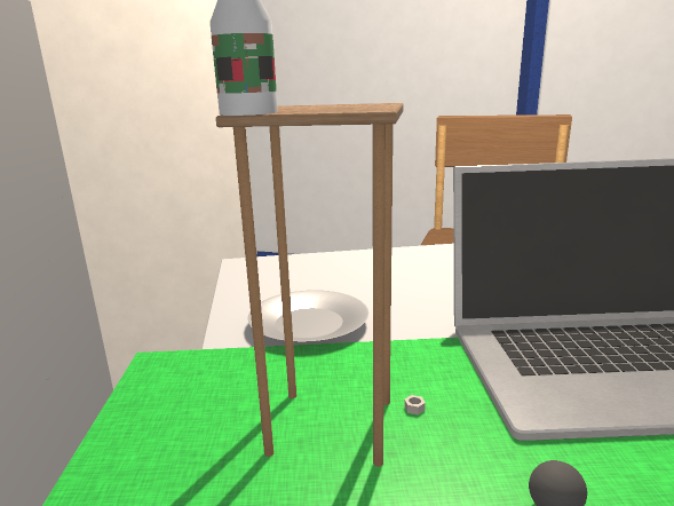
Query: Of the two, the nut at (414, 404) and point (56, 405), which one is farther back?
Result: point (56, 405)
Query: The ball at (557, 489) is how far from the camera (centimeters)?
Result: 39.1
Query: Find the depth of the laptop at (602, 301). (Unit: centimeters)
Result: 71.3
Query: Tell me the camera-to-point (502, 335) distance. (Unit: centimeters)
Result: 67.6
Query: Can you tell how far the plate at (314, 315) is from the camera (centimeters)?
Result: 77.1
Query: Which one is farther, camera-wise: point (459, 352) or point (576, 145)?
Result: point (576, 145)
